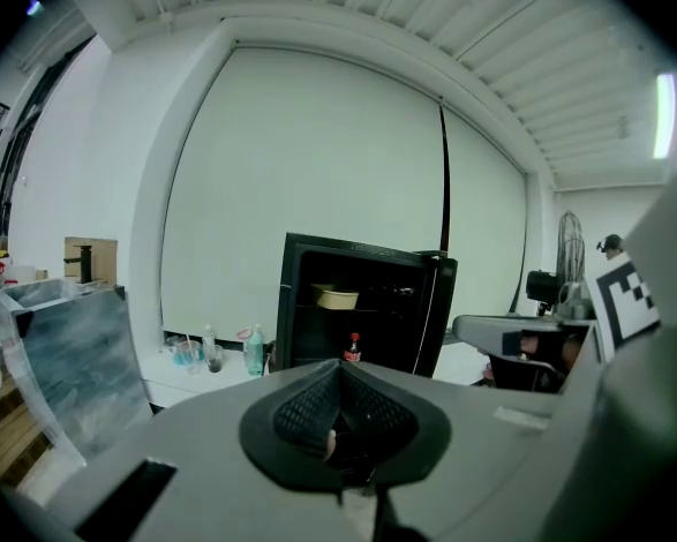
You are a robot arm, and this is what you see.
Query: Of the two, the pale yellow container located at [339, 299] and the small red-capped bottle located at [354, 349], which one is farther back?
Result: The small red-capped bottle
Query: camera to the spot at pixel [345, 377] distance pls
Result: Around 3.9 in
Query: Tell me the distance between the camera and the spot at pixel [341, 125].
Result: Around 35.3 in
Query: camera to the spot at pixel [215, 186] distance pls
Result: Around 29.4 in
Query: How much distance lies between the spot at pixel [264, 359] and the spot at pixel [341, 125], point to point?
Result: Around 56.9 in
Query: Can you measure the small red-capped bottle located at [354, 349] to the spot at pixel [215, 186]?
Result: Around 40.3 in
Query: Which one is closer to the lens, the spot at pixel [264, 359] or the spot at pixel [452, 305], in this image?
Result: The spot at pixel [264, 359]
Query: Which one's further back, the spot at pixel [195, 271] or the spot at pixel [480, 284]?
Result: The spot at pixel [480, 284]
